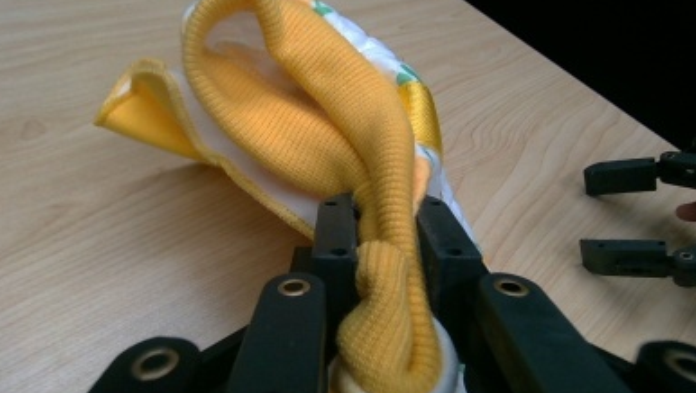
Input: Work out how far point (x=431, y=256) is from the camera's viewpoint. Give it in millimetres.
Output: 81
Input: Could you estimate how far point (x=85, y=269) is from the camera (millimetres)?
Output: 171
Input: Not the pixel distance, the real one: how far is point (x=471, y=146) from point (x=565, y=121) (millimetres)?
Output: 111
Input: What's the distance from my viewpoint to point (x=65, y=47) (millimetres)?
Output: 254
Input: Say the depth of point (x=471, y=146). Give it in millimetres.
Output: 285
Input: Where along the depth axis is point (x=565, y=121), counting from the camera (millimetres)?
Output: 335
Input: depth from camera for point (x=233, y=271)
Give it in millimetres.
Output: 187
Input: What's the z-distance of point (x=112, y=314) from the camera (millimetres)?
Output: 162
